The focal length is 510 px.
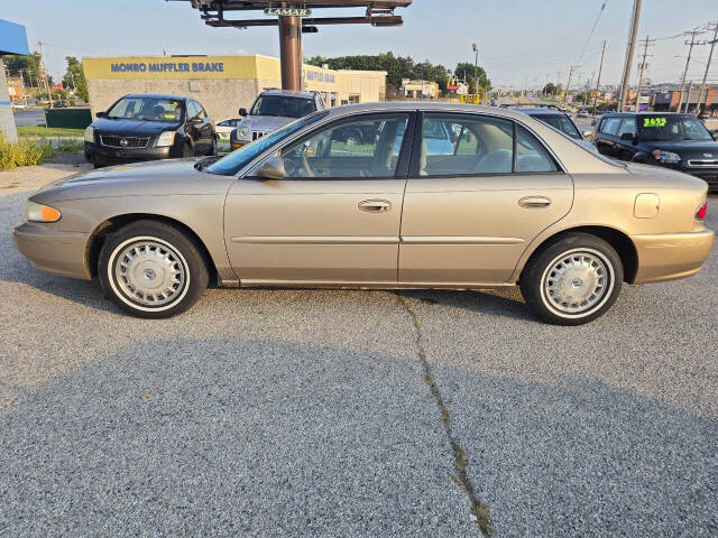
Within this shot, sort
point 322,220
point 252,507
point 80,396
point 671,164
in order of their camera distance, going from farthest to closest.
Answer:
point 671,164
point 322,220
point 80,396
point 252,507

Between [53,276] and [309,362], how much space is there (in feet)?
10.0

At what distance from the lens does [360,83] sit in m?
61.1

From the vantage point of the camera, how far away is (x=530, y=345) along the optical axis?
3639mm

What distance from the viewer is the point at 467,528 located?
2029 millimetres

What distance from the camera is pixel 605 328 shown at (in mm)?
3965

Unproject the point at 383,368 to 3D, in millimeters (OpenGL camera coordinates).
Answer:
(154, -633, -3258)

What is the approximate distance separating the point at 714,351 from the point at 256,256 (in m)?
3.34

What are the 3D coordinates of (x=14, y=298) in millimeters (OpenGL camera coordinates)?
(-2867, -247, -4246)

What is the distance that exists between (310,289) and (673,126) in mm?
10104

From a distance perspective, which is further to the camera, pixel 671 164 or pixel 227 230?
pixel 671 164

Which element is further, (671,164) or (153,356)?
(671,164)

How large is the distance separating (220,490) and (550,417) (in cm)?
174

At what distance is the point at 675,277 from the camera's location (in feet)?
13.2

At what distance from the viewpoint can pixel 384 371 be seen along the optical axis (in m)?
3.22

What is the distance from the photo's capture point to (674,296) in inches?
185

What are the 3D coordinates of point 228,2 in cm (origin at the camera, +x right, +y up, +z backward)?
(-469, 957, -1834)

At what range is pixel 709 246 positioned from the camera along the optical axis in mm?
3953

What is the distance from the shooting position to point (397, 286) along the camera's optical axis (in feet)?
13.0

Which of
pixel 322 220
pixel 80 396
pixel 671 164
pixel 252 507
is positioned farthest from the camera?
pixel 671 164

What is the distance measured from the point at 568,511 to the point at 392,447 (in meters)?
0.81

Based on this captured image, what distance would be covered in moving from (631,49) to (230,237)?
25012 millimetres

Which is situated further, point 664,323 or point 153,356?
point 664,323
